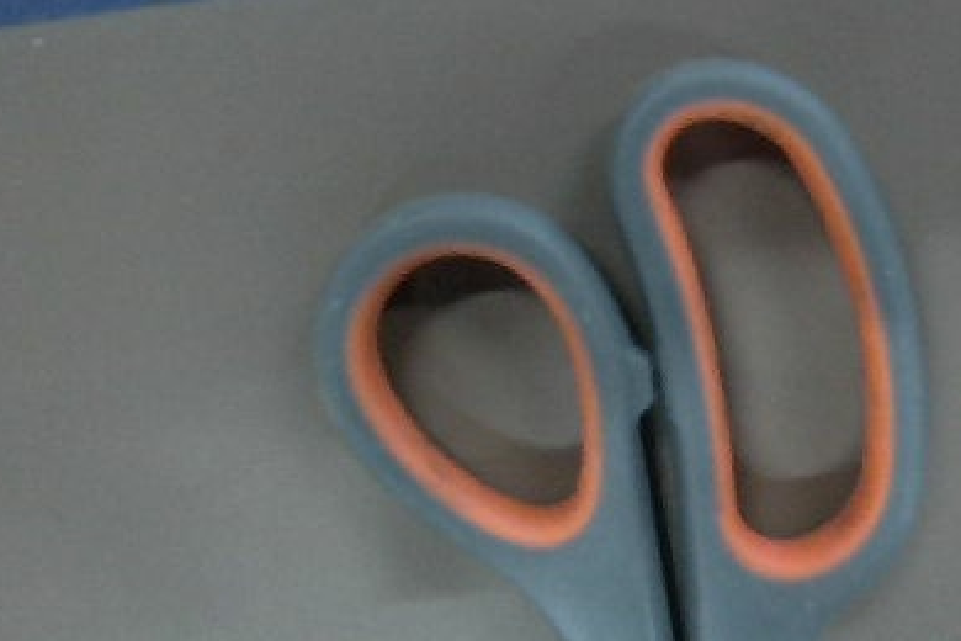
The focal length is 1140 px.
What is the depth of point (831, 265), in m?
0.16
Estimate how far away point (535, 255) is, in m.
0.15
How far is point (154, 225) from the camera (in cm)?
15.6
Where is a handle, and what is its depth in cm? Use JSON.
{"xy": [757, 595], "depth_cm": 15.5}
